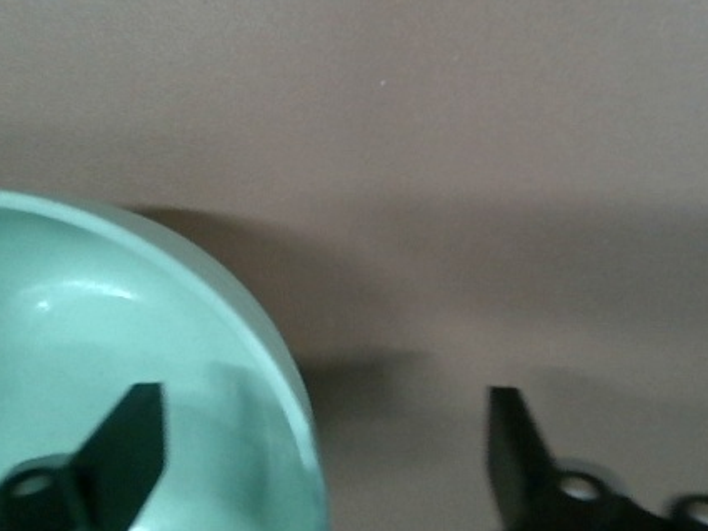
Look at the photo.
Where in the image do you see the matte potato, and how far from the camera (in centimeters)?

I can't find the matte potato in this picture.

